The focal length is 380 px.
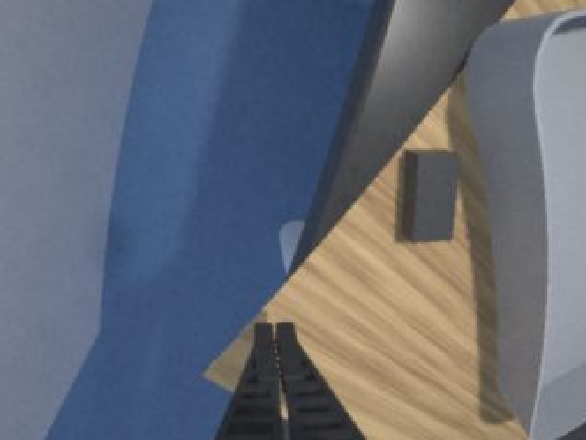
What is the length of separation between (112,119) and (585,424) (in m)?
0.981

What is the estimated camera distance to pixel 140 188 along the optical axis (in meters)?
0.954

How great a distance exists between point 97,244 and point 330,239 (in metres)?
0.924

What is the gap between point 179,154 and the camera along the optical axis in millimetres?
939

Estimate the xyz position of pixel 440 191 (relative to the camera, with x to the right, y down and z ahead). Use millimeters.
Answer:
(58, -12, 143)

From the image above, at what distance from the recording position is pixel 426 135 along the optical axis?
0.488 ft

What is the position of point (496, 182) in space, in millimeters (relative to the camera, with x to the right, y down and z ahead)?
(87, -17, 146)

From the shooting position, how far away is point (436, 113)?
0.146 m

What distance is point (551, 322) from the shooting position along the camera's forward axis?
0.190 m

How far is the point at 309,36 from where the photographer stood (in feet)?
2.877

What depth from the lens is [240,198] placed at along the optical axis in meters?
0.996

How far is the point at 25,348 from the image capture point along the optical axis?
54.0cm
